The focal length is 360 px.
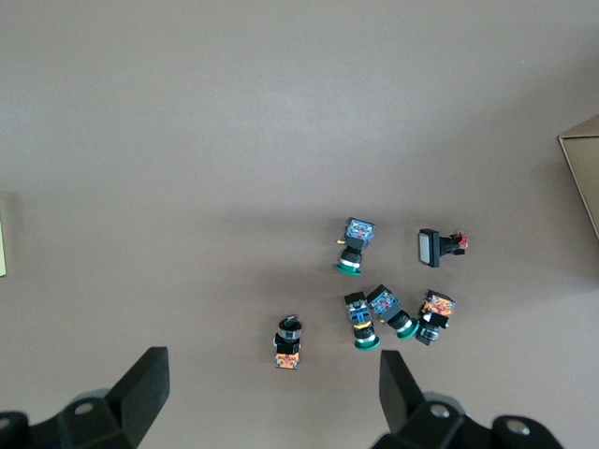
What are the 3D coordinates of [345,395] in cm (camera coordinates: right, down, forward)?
(6.9, 26.7, 57.0)

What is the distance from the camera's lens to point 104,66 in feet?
1.615

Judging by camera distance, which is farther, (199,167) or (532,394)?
(532,394)

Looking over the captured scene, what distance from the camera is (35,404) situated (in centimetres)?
58.1

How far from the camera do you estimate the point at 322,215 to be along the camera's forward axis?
52.2cm

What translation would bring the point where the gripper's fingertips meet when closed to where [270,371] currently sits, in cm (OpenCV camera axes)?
(-3.8, 16.9, 40.1)

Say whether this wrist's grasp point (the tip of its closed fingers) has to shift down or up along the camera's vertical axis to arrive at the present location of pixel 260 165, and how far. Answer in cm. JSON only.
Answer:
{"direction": "up", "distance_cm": 14.6}

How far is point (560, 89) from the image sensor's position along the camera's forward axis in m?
0.487

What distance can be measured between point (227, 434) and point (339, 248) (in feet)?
1.174

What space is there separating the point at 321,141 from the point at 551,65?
1.067ft

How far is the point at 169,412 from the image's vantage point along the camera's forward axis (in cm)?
58.0

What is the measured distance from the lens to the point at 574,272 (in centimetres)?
53.0

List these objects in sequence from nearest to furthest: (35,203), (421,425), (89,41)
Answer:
1. (421,425)
2. (89,41)
3. (35,203)

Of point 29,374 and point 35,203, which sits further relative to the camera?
point 29,374

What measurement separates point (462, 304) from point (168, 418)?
1.639ft

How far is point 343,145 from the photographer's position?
505 mm

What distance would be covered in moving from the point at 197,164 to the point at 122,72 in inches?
6.26

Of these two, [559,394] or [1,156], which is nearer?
[1,156]

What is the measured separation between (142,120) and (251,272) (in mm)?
265

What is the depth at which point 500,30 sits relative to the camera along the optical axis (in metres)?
0.477

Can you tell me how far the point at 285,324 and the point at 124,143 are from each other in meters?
0.348

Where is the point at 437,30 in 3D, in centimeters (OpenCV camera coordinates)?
(18.1, -26.1, 47.8)

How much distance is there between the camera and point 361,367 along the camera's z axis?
561 millimetres

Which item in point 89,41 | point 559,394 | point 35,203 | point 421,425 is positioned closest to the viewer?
point 421,425

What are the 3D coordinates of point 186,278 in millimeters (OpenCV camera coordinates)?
(-172, 78, 541)

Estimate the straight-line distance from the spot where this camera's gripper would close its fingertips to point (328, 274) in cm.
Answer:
37.6

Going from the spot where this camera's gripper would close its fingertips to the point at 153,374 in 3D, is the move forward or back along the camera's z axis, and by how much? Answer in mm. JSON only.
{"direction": "back", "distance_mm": 29}
